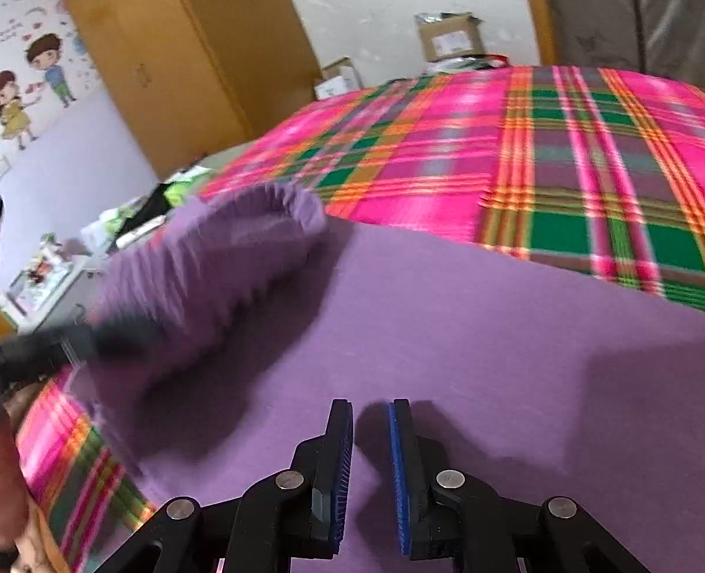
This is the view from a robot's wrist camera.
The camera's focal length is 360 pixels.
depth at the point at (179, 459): 15.1 centimeters.
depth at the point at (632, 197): 18.3 centimeters.
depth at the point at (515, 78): 41.7 centimeters.
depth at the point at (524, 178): 23.3 centimeters.
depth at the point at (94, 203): 140.2 centimeters.
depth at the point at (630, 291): 12.5 centimeters.
